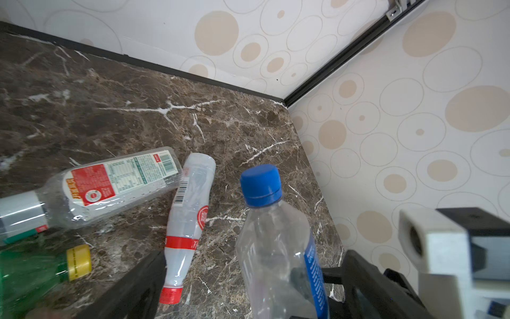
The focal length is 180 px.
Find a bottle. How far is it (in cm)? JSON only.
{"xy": [190, 205], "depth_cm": 27.2}
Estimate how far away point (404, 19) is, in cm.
52.3
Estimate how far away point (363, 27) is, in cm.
55.5
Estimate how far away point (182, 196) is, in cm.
27.7
